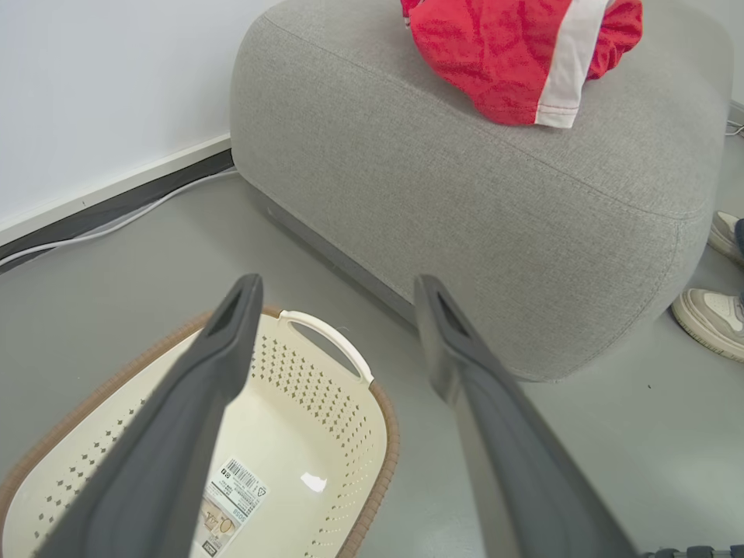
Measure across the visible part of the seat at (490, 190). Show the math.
Physical size ≈ 47.5 cm
Opposite edges: (256, 190), (716, 190)
Size in the image = 716 - 256 = 460 px
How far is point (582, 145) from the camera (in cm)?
29.6
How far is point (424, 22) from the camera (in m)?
0.307
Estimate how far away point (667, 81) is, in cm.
37.0
